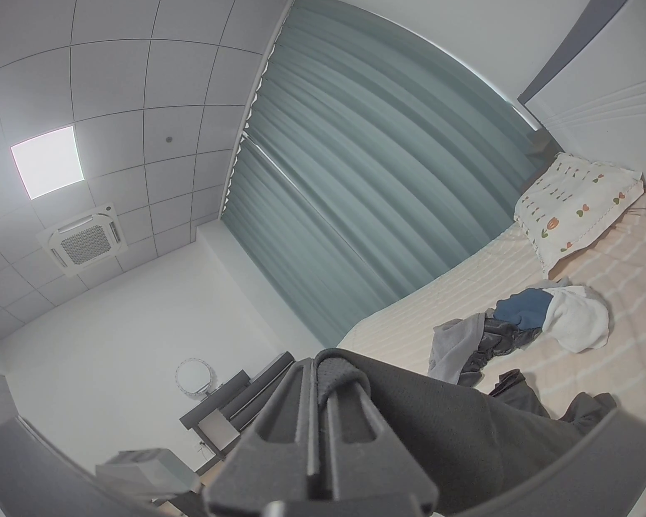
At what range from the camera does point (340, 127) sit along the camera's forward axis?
1.618 meters

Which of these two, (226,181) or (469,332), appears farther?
(226,181)

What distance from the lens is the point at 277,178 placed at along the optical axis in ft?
7.485

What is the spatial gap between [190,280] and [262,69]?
3.038 metres

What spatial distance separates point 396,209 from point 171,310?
10.475 feet

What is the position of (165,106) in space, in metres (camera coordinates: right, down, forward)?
(-1.386, -1.331, 1.357)

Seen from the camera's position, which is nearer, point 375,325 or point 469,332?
point 469,332

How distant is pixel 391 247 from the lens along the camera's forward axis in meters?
1.845

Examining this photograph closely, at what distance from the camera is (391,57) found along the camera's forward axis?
1140 mm

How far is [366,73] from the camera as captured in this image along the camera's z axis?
128.8cm

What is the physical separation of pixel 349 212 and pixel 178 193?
2.138 m

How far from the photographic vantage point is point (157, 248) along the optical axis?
277.0 centimetres

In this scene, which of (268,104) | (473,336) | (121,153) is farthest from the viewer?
(268,104)

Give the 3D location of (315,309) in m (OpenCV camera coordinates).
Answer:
(-0.104, 0.685, 2.887)

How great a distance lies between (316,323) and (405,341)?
2147mm

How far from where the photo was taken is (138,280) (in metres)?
2.621

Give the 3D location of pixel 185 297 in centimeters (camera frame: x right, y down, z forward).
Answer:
(-207.1, 61.6, 288.5)

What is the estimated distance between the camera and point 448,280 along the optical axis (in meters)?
1.172

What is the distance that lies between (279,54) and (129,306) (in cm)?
368.7

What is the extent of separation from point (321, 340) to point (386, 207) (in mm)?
2213

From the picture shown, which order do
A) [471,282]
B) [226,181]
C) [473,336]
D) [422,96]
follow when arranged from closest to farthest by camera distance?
[473,336]
[471,282]
[422,96]
[226,181]

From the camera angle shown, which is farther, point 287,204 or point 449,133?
point 287,204

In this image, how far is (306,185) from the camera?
6.866 ft
